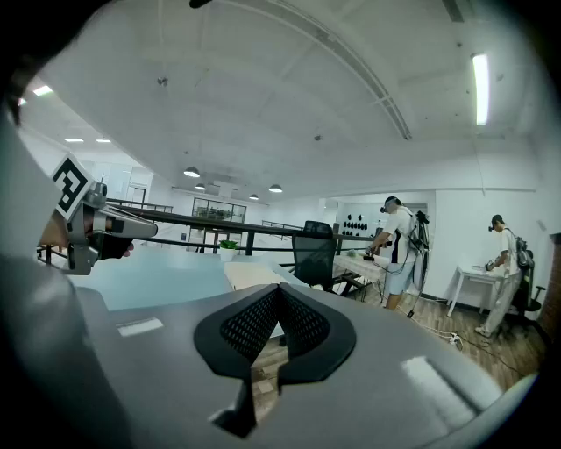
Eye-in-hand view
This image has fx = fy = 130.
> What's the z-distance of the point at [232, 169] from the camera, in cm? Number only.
541.9
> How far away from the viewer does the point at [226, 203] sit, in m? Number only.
6.555
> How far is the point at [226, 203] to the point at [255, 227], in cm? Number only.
601.0
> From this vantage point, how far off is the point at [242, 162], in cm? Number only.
489.6
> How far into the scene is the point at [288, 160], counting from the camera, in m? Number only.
4.642
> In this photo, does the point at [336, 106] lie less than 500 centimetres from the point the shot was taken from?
Yes
